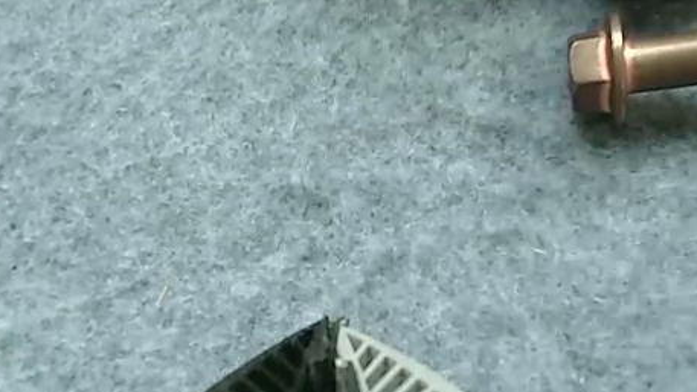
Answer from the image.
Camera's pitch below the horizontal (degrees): 75
